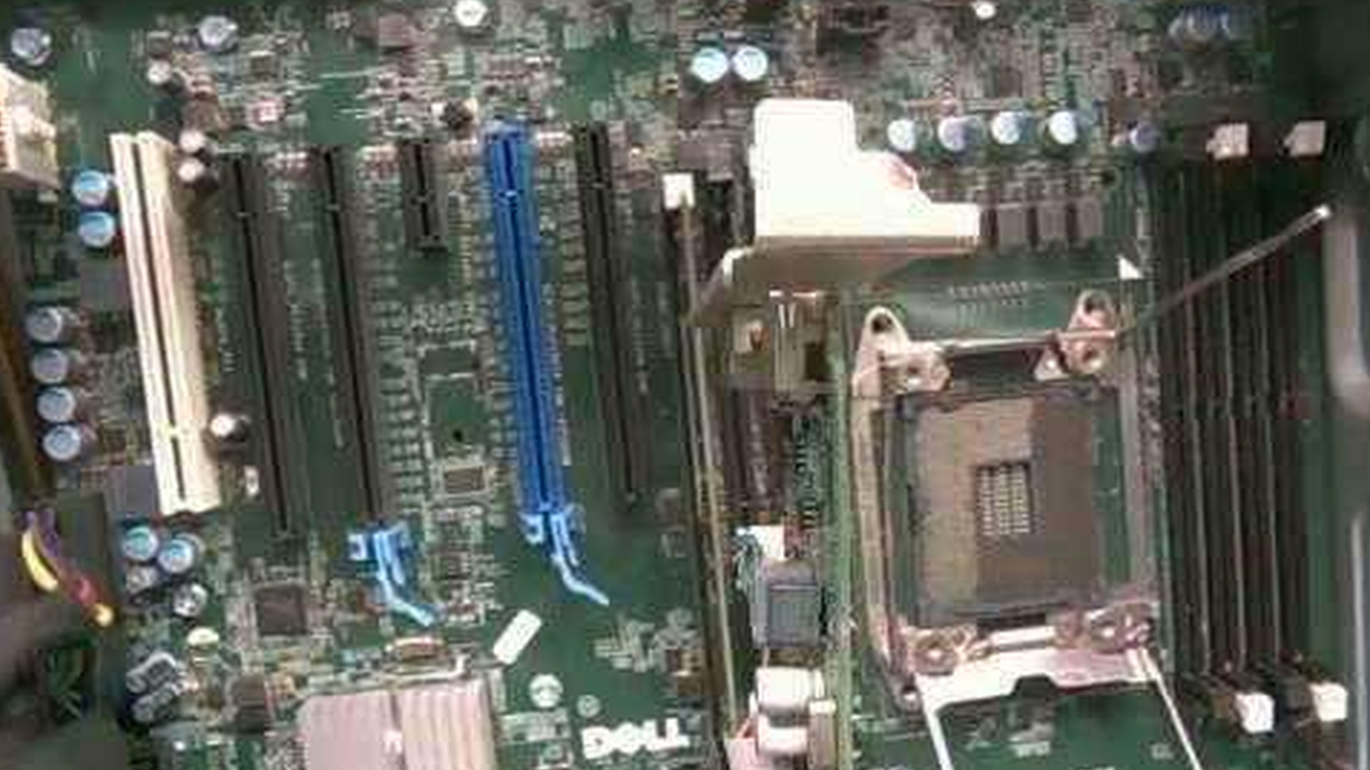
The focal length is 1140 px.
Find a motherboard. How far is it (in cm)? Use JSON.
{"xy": [509, 507], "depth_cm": 27.8}
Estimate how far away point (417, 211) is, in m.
0.261
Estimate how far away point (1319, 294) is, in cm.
29.8
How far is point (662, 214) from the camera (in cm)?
27.7
